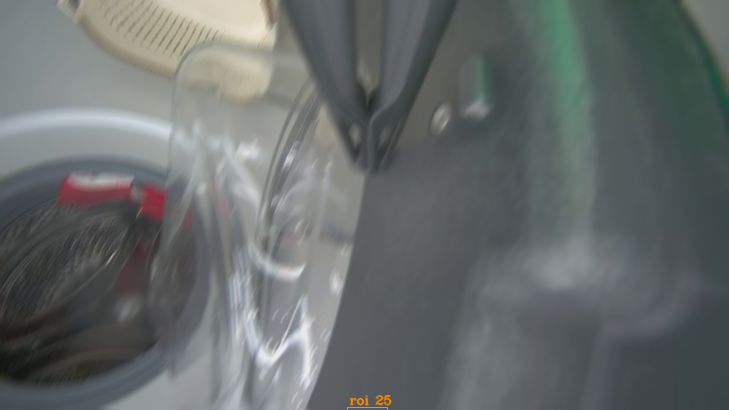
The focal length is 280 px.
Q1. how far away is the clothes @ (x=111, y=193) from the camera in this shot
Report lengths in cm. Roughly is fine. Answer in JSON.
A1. {"answer_cm": 41}

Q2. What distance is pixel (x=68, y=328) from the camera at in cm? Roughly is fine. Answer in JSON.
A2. {"answer_cm": 34}

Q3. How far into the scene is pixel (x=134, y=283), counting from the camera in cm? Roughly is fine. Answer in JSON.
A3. {"answer_cm": 39}

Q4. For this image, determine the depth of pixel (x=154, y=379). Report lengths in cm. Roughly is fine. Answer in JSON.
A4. {"answer_cm": 33}

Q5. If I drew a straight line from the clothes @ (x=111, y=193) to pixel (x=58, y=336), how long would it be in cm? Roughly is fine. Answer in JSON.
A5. {"answer_cm": 20}

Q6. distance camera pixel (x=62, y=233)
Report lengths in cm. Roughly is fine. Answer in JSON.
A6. {"answer_cm": 38}

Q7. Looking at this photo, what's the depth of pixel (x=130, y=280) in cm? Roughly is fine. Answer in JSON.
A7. {"answer_cm": 39}

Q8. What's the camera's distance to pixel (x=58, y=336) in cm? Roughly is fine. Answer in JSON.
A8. {"answer_cm": 33}

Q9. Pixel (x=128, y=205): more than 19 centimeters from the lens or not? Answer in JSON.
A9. {"answer": true}

